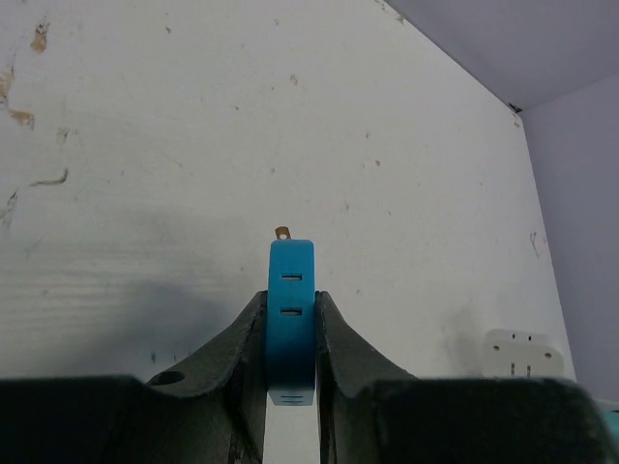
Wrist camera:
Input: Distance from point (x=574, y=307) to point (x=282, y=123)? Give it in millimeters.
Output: approx. 723 millimeters
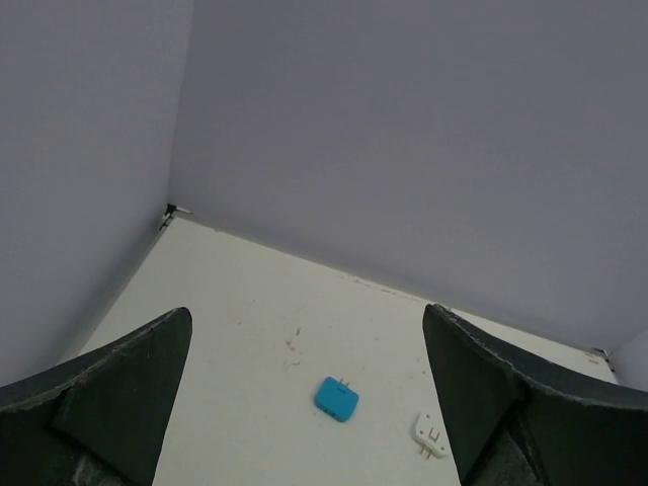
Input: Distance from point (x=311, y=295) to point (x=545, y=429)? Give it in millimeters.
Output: approx. 746 millimeters
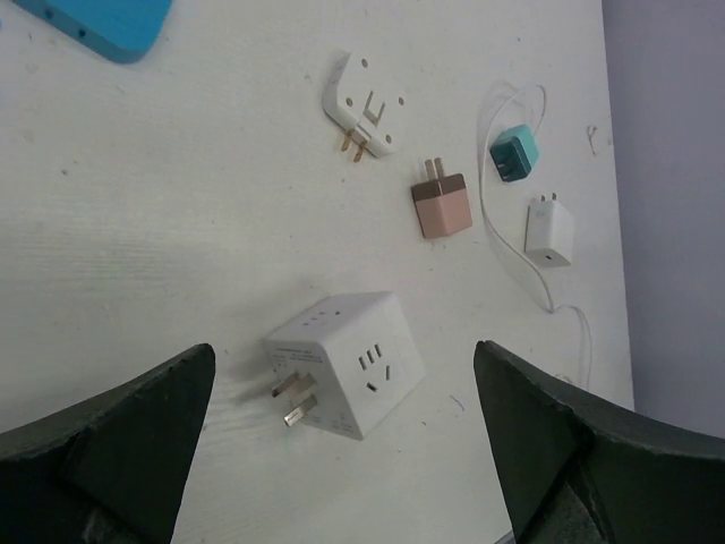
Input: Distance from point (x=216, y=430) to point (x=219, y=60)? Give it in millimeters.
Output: approx. 204 millimeters
